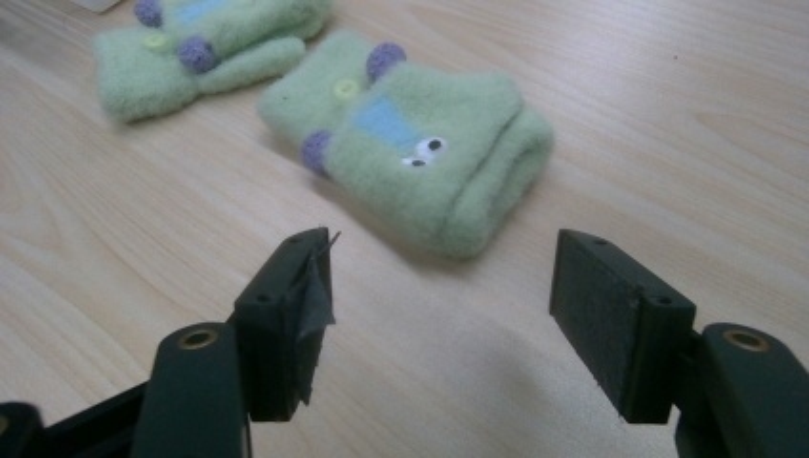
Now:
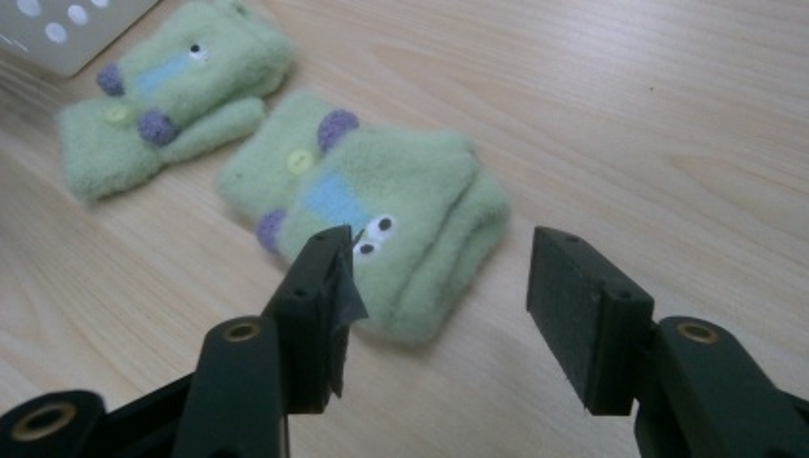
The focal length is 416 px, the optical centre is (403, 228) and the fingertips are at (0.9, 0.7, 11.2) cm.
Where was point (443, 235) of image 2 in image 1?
[494, 154]
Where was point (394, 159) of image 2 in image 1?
[442, 89]
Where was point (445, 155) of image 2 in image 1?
[493, 87]
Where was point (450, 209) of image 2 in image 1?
[502, 130]
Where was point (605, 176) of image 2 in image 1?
[636, 127]
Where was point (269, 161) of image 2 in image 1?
[316, 87]
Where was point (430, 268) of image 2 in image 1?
[483, 180]
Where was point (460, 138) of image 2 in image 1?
[505, 76]
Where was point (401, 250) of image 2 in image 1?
[456, 162]
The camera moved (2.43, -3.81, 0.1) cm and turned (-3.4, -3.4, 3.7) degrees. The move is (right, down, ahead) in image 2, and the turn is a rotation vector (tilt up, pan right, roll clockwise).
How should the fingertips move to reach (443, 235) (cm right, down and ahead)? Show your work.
Same point in image 1: (494, 154)
Lens distortion: small
Without the rotation = (494, 154) rotated by (3.4, 3.4, -3.7) degrees = (516, 120)
Disparity in y = 120 - 235 = -115 px
Pixels from centre = 120 - 228 = -108 px
Depth = (focal length × move down - pixels from centre × move ahead) / disparity = (416 × (-3.81) - (-108) × 0.1) / (-115) = (-1584.96 - (-10.8)) / (-115) = -1574.16 / (-115) = 13.7 cm
Right of the camera = (x - centre x) × depth / focal length = (443 - 403) × 13.7 / 416 = 1.3 cm
Down from the camera = (y - centre y) × depth / focal length = (235 - 228) × 13.7 / 416 = 0.2 cm
Offset = (right, down, depth) - fingertips = (1.3, 0.2, 13.7) - (0.9, 0.7, 11.2) = (0.4, -0.5, 2.5) cm
Would closing now pinch that exact spot? no
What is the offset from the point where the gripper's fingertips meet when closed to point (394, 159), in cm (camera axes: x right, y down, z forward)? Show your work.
Same point in image 1: (442, 89)
Lens distortion: small
Without the rotation = (442, 89) rotated by (3.4, 3.4, -3.7) degrees = (458, 57)
Disparity in y = 57 - 159 = -102 px
Pixels from centre = 57 - 228 = -171 px
Depth = (focal length × move down - pixels from centre × move ahead) / disparity = (416 × (-3.81) - (-171) × 0.1) / (-102) = (-1584.96 - (-17.1)) / (-102) = -1567.86 / (-102) = 15.4 cm
Right of the camera = (x - centre x) × depth / focal length = (394 - 403) × 15.4 / 416 = -0.3 cm
Down from the camera = (y - centre y) × depth / focal length = (159 - 228) × 15.4 / 416 = -2.6 cm
Offset = (right, down, depth) - fingertips = (-0.3, -2.6, 15.4) - (0.9, 0.7, 11.2) = (-1.2, -3.3, 4.2) cm
Would closing now pinch that exact spot? no
